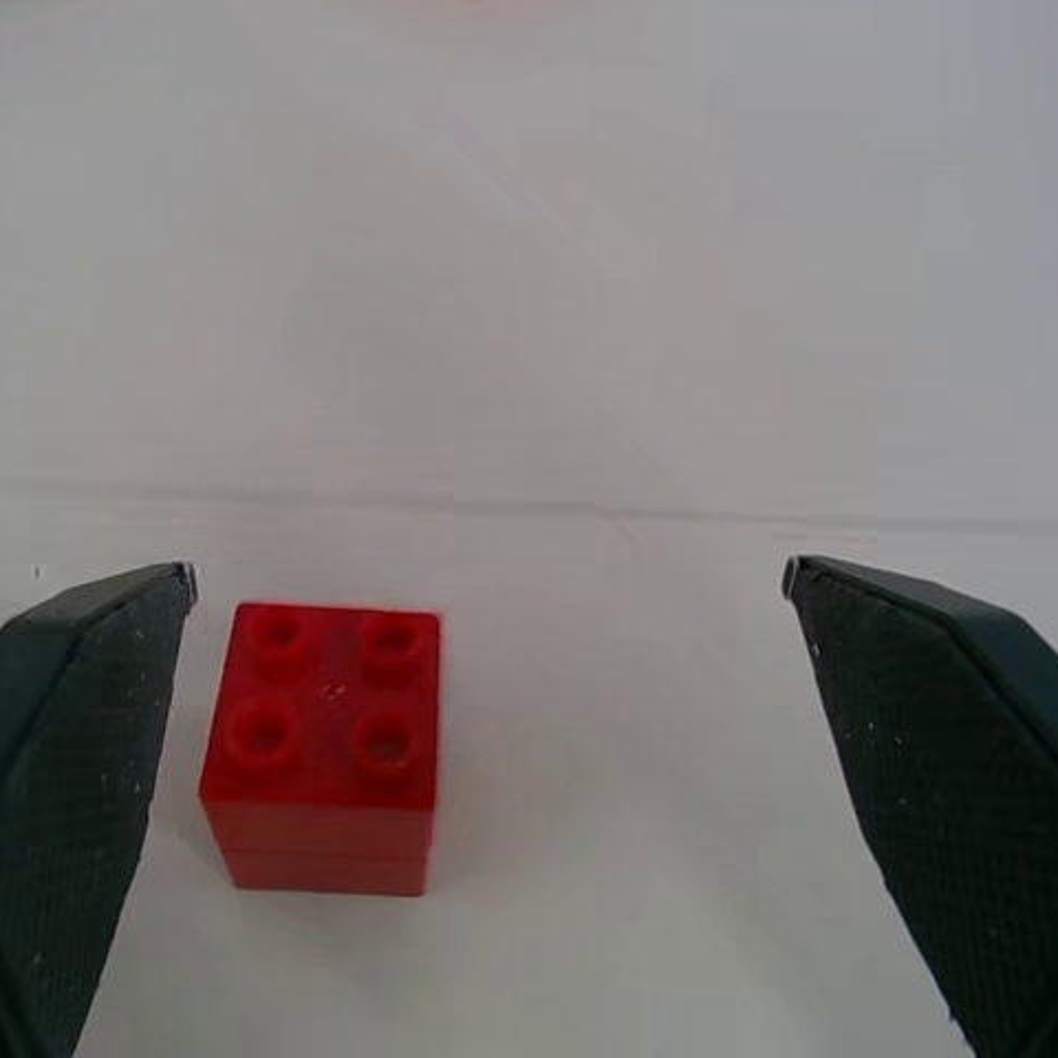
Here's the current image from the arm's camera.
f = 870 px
From one end to the other, the red cube @ <329, 746> is roughly 1.8 inches.
In reality, the red cube @ <329, 746> is 1.2 inches wide.
From the viewpoint of this photo, the red cube @ <329, 746> is 4.7 inches away.
